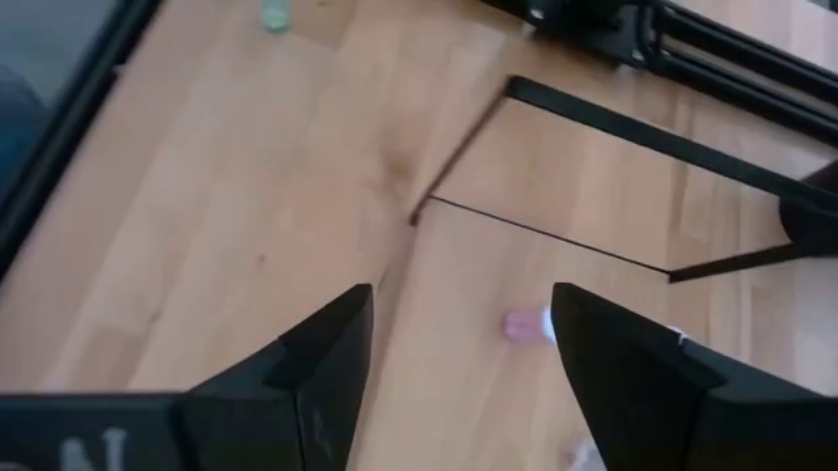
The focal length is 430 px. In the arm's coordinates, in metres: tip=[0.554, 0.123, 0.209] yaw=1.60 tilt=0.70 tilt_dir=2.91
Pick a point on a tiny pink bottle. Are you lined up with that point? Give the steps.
Tiny pink bottle: at (527, 325)
Going straight down, the gripper lands at: (368, 350)
Offset right in the picture ~ 0.102 m
Offset up in the picture ~ 0.016 m
Picture right, in the arm's axes = (cos(yaw), sin(yaw)) = (cos(1.60), sin(1.60)) = (-0.029, 1.000)
Picture up, in the arm's axes = (-sin(yaw), cos(yaw)) = (-1.000, -0.029)
Move = offset right * picture right + offset up * picture up = 0.102 * (-0.029, 1.000) + 0.016 * (-1.000, -0.029) = (-0.019, 0.102) m
Goal = tip + move = (0.554, 0.123) + (-0.019, 0.102) = (0.535, 0.225) m
Length of the move = sqrt((-0.019)**2 + 0.102**2) = 0.104 m
Lined up (within 0.02 m)? 0.104 >= 0.02, so no
